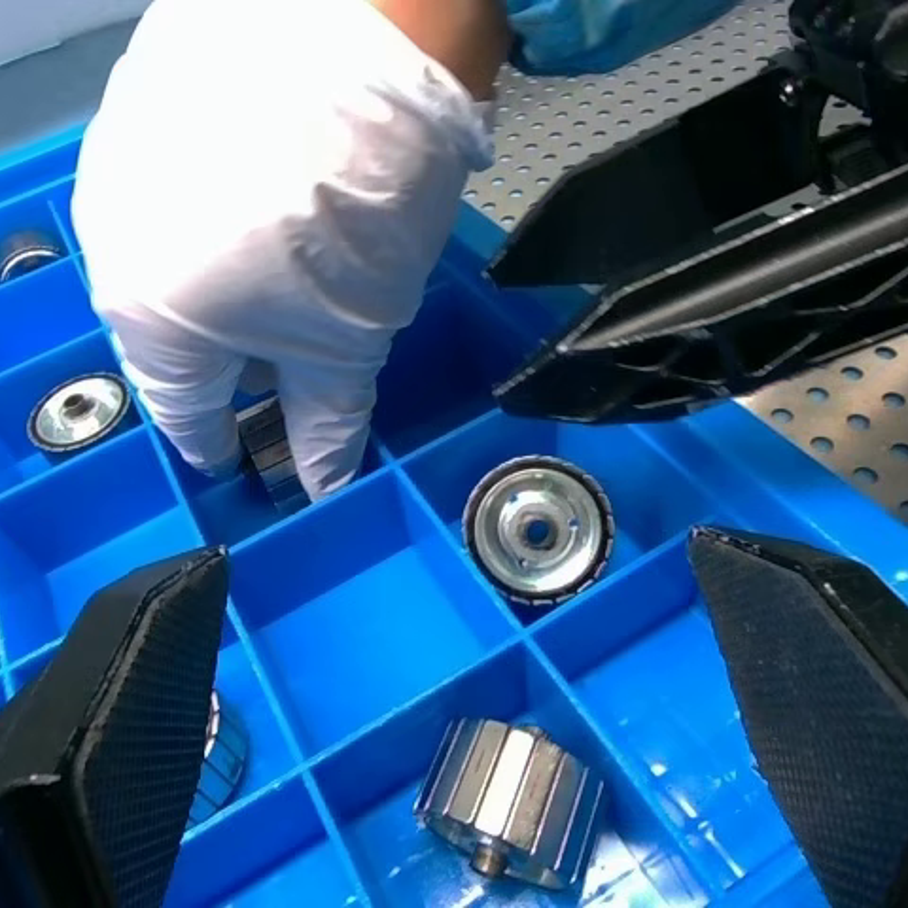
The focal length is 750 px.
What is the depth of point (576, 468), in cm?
19.8
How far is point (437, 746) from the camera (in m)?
0.176
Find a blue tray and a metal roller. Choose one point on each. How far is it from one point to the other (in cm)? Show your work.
Blue tray: at (367, 632), depth ≈ 20.7 cm
Metal roller: at (509, 799), depth ≈ 15.1 cm
Difference in the image plane ≈ 3.7 cm
Depth difference = 20.7 - 15.1 = 5.6 cm
Total distance = sqrt(difference in the image plane^2 + depth difference^2) = sqrt(3.7^2 + 5.6^2) = 6.7 cm
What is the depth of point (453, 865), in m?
0.168
